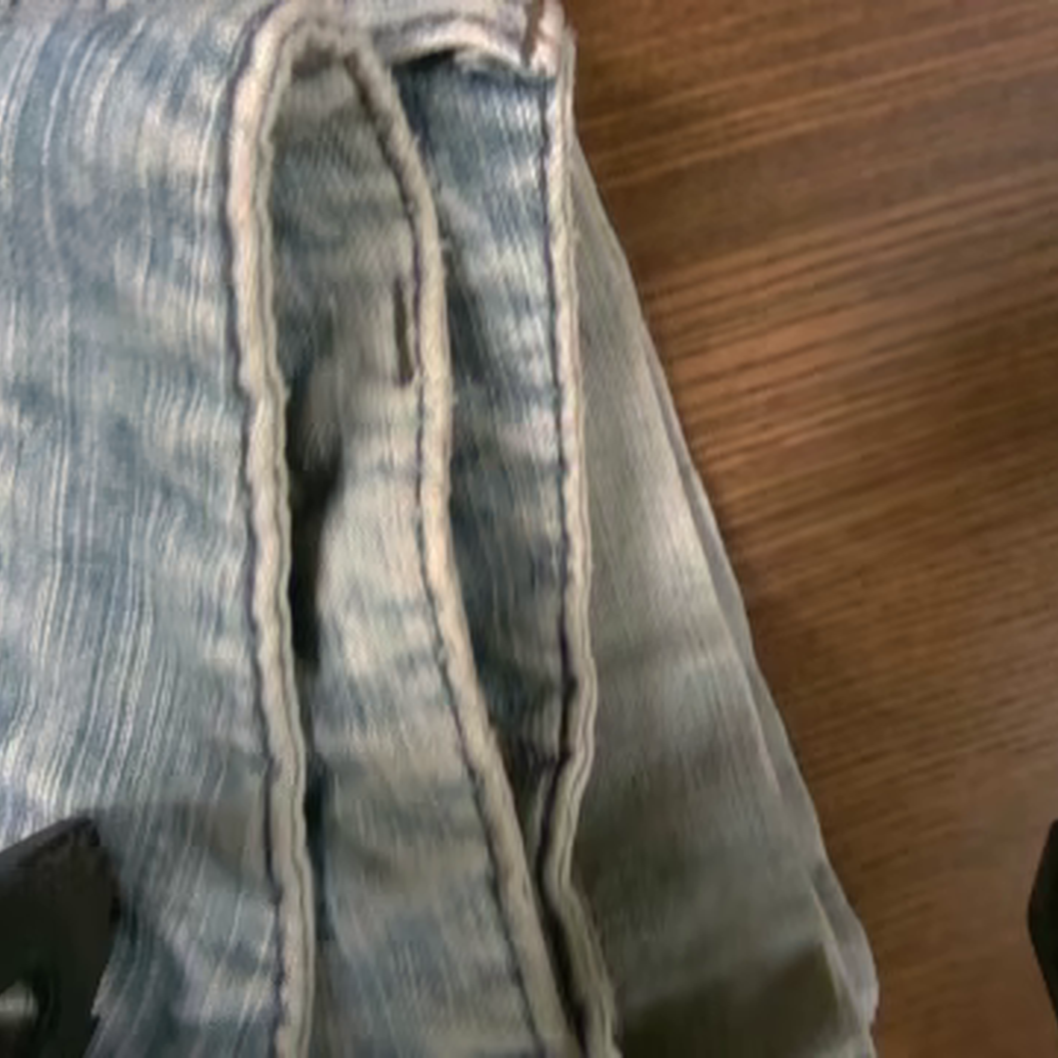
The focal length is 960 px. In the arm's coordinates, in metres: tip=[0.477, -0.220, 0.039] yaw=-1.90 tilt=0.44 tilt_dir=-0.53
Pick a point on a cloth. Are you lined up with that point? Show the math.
Cloth: pixel (177, 530)
Where the gripper would land: (552, 784)
Gap right in the picture ≈ -0.044 m
Gap up in the picture ≈ 0.033 m
Picture right, in the arm's axes = (cos(yaw), sin(yaw)) = (cos(-1.90), sin(-1.90)) = (-0.323, -0.946)
Picture up, in the arm's axes = (-sin(yaw), cos(yaw)) = (0.946, -0.323)
Move = gap right * picture right + gap up * picture up = -0.044 * (-0.323, -0.946) + 0.033 * (0.946, -0.323) = (0.045, 0.031) m
Goal = tip + move = (0.477, -0.220) + (0.045, 0.031) = (0.522, -0.189) m
Distance to move = sqrt(0.045^2 + 0.031^2) = 0.055 m
Lined up (within 0.02 m)? 0.055 >= 0.02, so no
